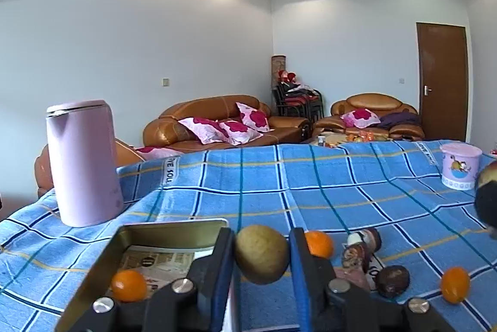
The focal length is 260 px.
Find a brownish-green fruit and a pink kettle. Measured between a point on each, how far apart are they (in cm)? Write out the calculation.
Brownish-green fruit: pixel (260, 247), depth ~ 10.5 cm
Pink kettle: pixel (80, 128), depth ~ 35.3 cm
Difference across the image ~ 31.0 cm
Depth difference = 35.3 - 10.5 = 24.8 cm
Distance = sqrt(difference across the image**2 + depth difference**2) = sqrt(31.0**2 + 24.8**2) = 39.7 cm
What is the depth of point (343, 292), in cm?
7.4
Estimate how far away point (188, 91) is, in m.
2.976
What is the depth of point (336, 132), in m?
3.341
